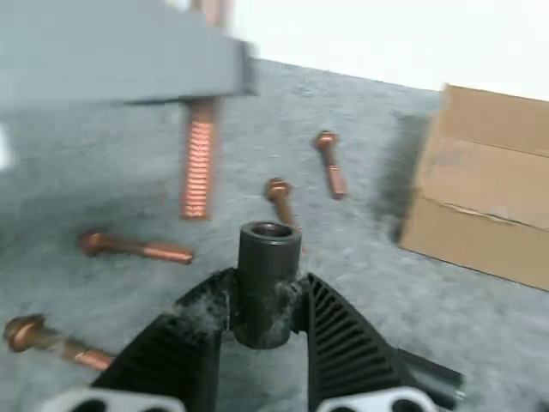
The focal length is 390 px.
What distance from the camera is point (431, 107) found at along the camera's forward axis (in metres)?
0.395

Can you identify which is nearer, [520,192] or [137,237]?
[137,237]

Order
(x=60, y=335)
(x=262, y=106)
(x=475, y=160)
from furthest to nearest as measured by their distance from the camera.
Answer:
(x=262, y=106), (x=475, y=160), (x=60, y=335)

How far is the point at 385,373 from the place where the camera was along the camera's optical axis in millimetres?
82

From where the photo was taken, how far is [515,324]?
0.698 ft

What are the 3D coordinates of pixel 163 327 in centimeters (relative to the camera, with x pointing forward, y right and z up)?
(9.2, -2.9, -2.9)

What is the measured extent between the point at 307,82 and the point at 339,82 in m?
0.036

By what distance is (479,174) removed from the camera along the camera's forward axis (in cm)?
31.0

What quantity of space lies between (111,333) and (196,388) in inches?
5.95

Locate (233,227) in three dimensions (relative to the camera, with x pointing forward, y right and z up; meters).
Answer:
(0.268, -0.035, -0.015)

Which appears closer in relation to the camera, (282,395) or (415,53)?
(282,395)

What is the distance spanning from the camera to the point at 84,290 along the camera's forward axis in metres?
0.231

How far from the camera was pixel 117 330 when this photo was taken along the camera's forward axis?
0.211 meters

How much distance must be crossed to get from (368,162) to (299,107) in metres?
0.111

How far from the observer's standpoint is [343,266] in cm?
24.3

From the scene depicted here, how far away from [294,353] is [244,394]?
0.032 m

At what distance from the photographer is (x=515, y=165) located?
319mm

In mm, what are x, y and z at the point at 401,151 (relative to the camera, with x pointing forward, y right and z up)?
(338, 102, 48)

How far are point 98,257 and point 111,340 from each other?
0.063 meters

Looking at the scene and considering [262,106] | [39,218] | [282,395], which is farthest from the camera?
[262,106]

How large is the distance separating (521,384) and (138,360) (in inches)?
7.42

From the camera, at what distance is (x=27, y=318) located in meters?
0.204

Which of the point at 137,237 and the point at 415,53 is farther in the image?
the point at 415,53
